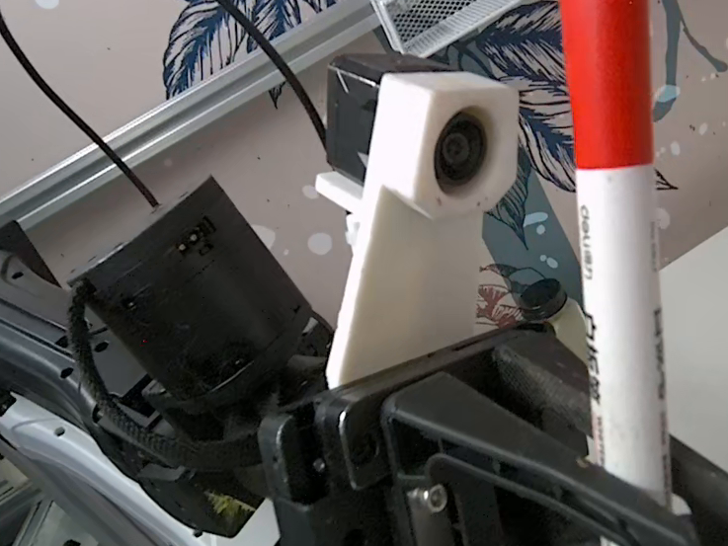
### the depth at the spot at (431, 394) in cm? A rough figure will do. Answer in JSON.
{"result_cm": 16}

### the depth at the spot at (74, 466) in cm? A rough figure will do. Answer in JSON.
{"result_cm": 42}

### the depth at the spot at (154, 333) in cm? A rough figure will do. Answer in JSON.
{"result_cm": 23}

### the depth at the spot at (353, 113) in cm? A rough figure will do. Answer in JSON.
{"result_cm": 18}

